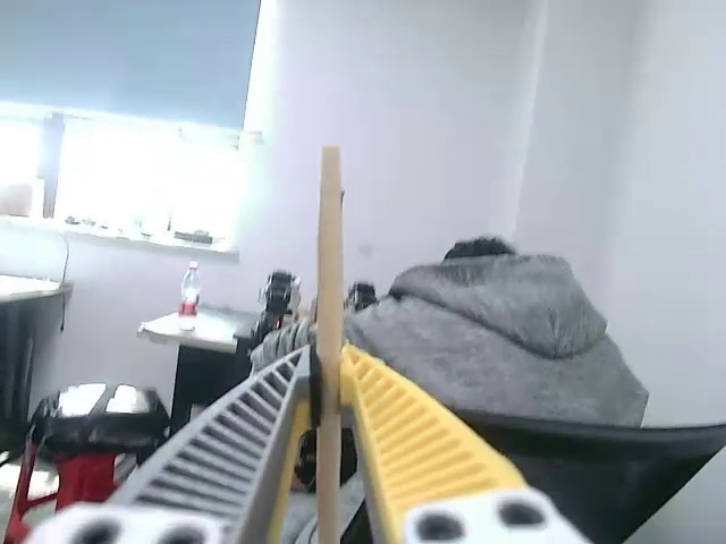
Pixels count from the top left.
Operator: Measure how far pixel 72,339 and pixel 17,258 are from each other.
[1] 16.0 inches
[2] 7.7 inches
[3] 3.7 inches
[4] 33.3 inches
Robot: 1
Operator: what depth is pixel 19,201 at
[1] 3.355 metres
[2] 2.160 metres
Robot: 2
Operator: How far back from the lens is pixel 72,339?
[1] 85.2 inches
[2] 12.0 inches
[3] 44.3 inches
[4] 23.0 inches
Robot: 1
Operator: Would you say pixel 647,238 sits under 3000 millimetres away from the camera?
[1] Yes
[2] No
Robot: 1
